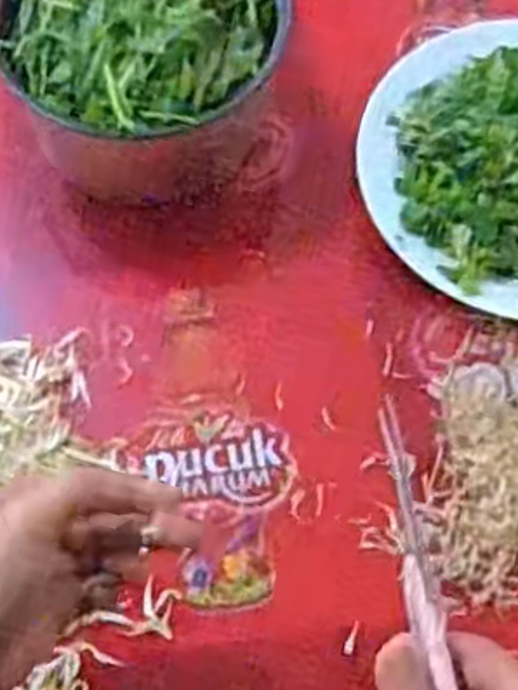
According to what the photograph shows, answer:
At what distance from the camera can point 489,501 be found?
60.9cm

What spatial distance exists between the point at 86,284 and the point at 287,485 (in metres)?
0.18

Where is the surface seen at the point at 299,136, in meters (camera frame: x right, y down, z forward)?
(0.027, -0.142, 0.718)

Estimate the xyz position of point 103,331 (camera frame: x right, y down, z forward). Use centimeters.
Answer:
(-9.6, -0.9, 64.8)

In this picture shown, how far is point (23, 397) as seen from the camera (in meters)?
0.62

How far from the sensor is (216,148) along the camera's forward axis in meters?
0.71

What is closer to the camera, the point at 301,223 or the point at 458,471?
the point at 458,471

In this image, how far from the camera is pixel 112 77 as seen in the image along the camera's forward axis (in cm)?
60.5

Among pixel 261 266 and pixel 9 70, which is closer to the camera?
pixel 9 70

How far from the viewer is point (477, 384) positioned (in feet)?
2.10

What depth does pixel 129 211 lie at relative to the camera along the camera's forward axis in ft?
2.25

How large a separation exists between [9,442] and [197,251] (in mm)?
174

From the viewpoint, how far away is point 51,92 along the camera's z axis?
610mm

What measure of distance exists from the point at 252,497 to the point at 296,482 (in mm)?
27

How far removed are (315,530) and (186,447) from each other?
0.09 metres

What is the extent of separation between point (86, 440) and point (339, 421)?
15.0 centimetres

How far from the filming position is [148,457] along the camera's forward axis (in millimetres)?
618

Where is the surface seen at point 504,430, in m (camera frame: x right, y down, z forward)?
(0.142, 0.049, 0.626)

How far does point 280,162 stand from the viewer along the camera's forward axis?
2.333 feet

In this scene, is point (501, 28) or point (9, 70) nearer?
point (9, 70)

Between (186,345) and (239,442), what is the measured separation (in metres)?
0.07
